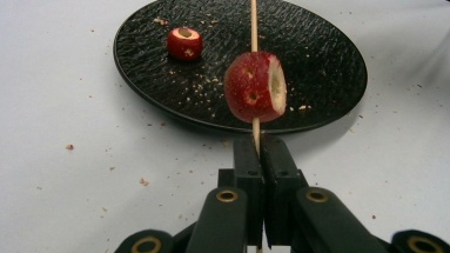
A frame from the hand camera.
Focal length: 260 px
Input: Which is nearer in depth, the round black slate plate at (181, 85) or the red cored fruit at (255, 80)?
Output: The red cored fruit is nearer.
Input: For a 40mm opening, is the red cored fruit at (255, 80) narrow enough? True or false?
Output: true
